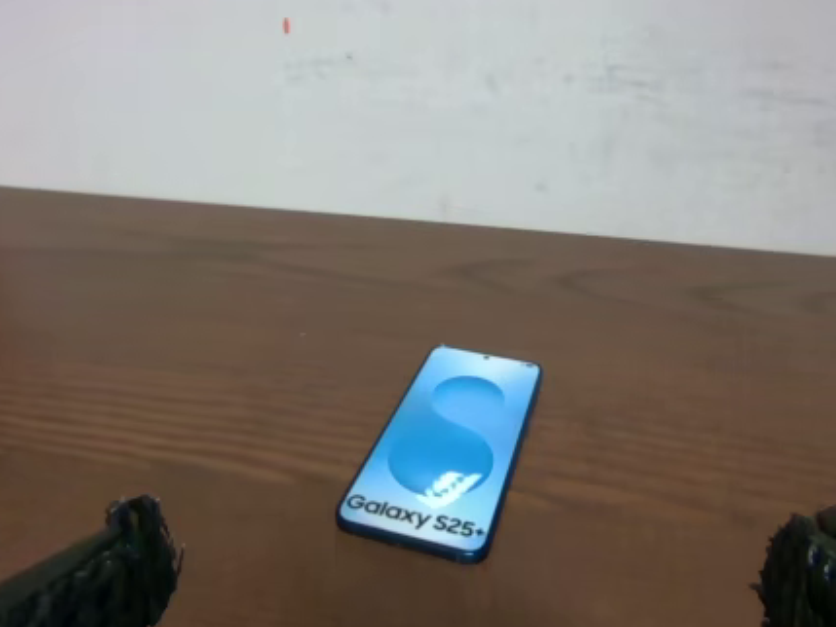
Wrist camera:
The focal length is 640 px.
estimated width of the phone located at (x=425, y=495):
7 centimeters.
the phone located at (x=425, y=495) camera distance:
31 centimeters.
